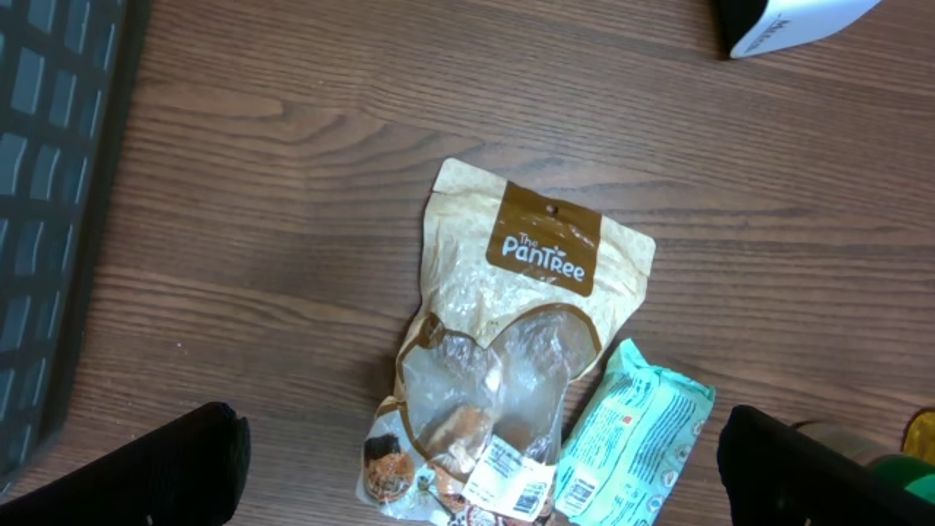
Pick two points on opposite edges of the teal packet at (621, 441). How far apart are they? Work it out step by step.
Real size: about 7.5 cm
Edges: (579, 419), (680, 472)
Size in the image = sqrt((680 - 579)^2 + (472 - 419)^2) = 114 px
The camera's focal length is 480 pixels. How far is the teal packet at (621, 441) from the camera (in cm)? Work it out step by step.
Depth = focal length * real size / size in the image = 480 * 7.5 / 114 = 31.6 cm
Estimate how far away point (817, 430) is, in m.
0.334
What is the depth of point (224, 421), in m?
0.089
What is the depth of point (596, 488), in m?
0.303
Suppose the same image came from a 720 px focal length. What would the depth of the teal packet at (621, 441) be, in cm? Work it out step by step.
Depth = focal length * real size / size in the image = 720 * 7.5 / 114 = 47.4 cm
